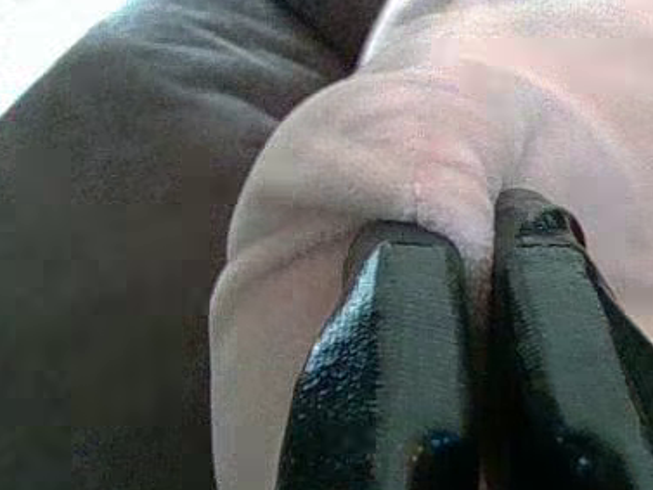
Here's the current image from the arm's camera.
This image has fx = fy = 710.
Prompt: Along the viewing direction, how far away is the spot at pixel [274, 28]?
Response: 541mm

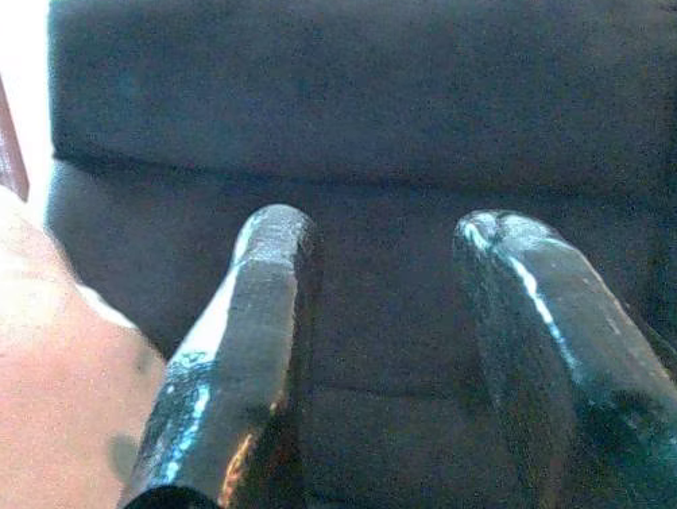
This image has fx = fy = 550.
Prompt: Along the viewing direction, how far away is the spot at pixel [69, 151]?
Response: 586mm

